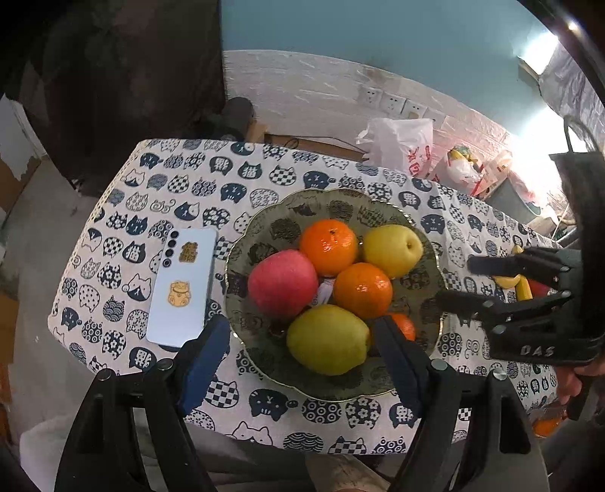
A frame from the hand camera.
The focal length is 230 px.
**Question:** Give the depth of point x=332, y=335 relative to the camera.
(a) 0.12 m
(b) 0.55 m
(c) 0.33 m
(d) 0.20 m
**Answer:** (d)

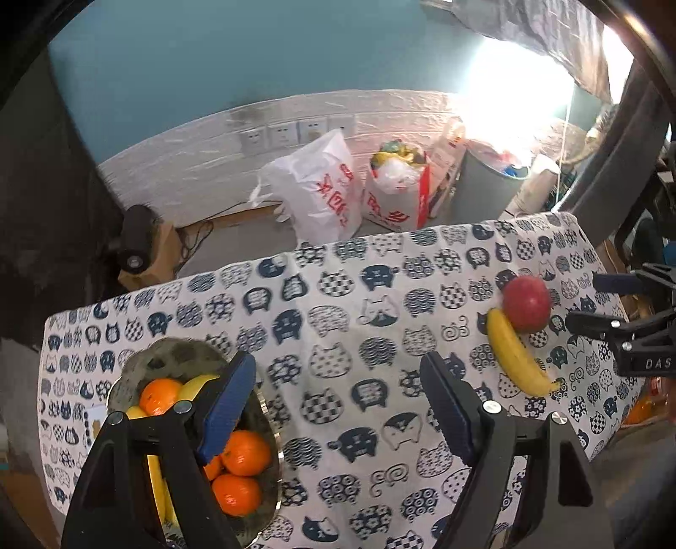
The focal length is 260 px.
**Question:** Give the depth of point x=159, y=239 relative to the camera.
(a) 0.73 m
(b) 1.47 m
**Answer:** (a)

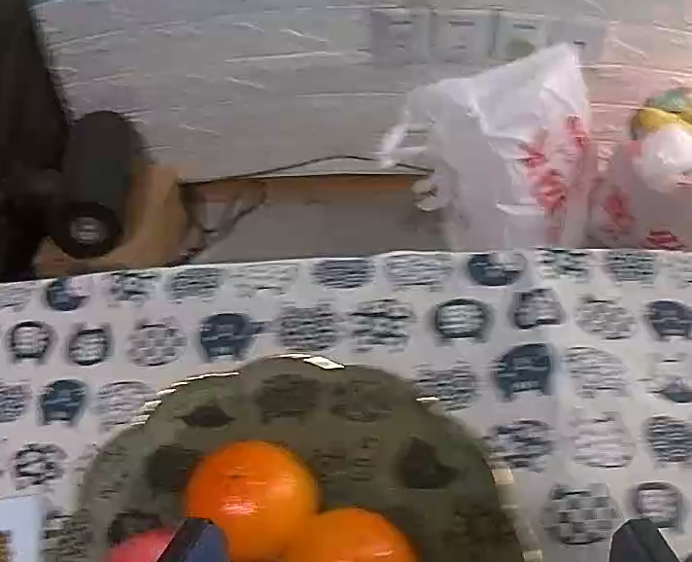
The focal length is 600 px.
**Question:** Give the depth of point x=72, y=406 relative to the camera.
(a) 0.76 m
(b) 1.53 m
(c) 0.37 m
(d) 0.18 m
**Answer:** (c)

